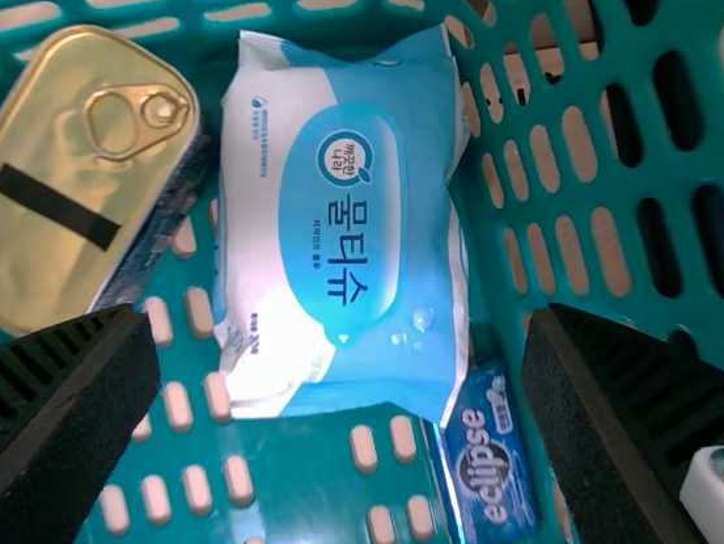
The depth of the surface at (330, 123) is 0.180m.
From the lens, the small blue eclipse pack at (487, 467) is about 0.207m away.
The depth gap between the surface at (636, 29) and the farther gold can at (76, 176) is 0.047m.
